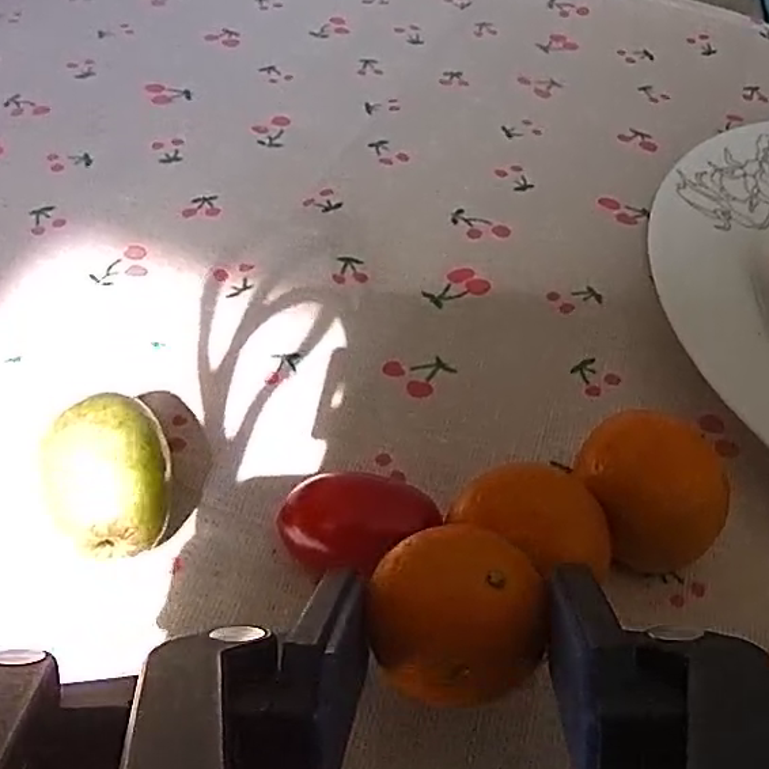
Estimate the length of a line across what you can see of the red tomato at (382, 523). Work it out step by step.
Physical span ≈ 3.2 cm
Endpoints: (276, 526), (440, 522)
Apparent span = sqrt((440 - 276)^2 + (526 - 522)^2) = 164 px
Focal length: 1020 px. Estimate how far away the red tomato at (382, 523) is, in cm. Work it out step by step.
Distance from the camera = focal length * physical span / apparent span = 1020 * 3.2 / 164 = 19.9 cm
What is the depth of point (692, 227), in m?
0.281
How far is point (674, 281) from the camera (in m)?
0.259
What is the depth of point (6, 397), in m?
0.216
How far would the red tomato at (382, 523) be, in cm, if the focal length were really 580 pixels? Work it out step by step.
Distance from the camera = focal length * physical span / apparent span = 580 * 3.2 / 164 = 11.3 cm
